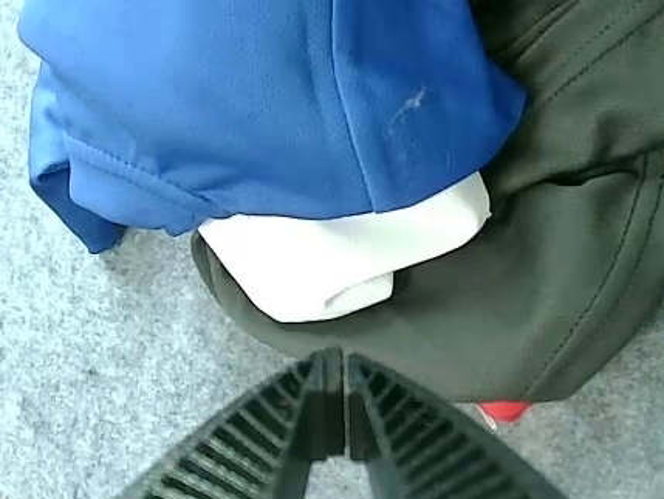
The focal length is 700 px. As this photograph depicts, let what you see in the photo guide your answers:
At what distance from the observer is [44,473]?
1.141 feet

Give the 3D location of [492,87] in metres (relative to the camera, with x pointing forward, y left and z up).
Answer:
(0.203, -0.047, 0.048)

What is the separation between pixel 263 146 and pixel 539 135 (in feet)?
0.289

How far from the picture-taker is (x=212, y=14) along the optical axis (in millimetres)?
182

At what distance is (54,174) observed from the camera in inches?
11.47

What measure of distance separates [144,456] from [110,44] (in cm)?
19.6

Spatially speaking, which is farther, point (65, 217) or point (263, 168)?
point (65, 217)

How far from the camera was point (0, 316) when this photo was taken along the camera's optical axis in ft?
1.225

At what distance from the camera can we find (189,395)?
31.4 centimetres

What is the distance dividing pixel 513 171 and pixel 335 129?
0.220ft

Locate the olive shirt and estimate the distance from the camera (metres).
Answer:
(585, 233), 0.206 metres

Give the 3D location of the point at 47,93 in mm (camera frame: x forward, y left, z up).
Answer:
(294, 115, 63)

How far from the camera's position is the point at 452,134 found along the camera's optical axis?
19.4 centimetres

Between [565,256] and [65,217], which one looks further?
[65,217]

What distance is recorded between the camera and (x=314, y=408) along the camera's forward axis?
0.120m

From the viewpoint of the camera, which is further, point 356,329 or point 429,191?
point 356,329

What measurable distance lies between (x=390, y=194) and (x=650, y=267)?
0.083 m

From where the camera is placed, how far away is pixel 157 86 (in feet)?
0.639

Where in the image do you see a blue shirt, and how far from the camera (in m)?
(243, 48), 0.182 m

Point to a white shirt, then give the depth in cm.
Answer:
[345, 248], 21.8 cm
